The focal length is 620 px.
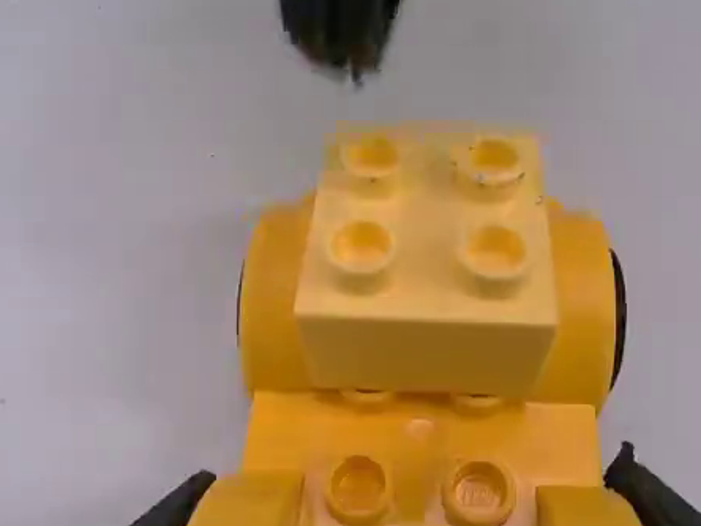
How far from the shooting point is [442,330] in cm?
7.3

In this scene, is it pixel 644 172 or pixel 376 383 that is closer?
pixel 376 383

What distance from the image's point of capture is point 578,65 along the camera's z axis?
16.2 cm

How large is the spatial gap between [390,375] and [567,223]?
1.47 inches

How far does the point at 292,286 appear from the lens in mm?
91

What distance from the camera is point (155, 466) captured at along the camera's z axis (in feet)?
0.361

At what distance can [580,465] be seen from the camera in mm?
80

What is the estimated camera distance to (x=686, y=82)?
156 millimetres

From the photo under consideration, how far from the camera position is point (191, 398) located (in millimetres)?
117

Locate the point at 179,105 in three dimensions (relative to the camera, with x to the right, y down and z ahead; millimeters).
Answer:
(-43, -40, 164)

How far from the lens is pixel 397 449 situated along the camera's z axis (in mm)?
84

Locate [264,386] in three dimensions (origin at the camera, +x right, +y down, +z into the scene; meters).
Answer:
(-0.012, 0.018, 0.092)

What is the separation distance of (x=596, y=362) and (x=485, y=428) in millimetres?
19

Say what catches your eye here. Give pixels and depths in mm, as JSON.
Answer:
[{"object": "yellow chassis", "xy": [425, 438], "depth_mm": 84}]

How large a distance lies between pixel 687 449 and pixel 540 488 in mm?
40

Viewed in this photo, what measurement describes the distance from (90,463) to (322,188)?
0.067 metres

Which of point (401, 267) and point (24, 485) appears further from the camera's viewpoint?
point (24, 485)

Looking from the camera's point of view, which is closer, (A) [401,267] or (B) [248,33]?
(A) [401,267]
